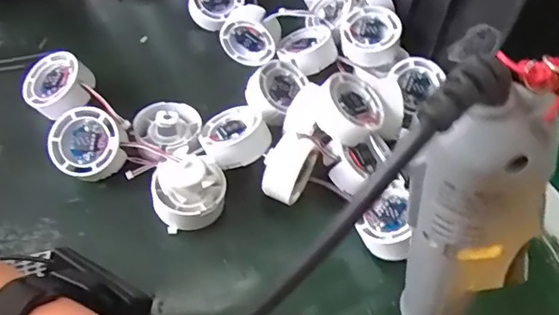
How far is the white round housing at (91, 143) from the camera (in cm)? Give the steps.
Edges: (47, 139), (127, 139)
True size: about 6.3 cm
Size in pixels = 127 - 47 = 80 px
Focal length: about 520 px
Depth = focal length * true size / size in pixels = 520 * 6.3 / 80 = 41.0 cm
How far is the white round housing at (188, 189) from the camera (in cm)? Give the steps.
Edges: (188, 155), (188, 230)
True size: about 5.7 cm
Size in pixels = 230 - 155 = 75 px
Depth = focal length * true size / size in pixels = 520 * 5.7 / 75 = 39.5 cm
